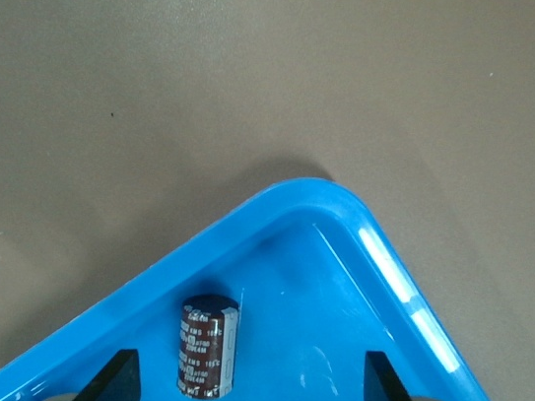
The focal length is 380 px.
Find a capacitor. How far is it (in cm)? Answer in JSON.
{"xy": [208, 315], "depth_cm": 18.2}
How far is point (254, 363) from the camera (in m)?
0.218
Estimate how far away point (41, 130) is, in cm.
19.4
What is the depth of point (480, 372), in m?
0.225
